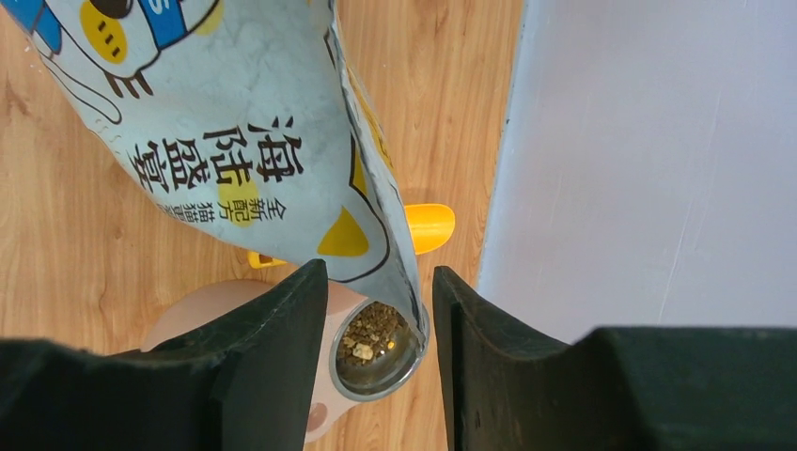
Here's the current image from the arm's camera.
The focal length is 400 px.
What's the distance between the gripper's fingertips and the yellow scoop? roughly 11.8 inches
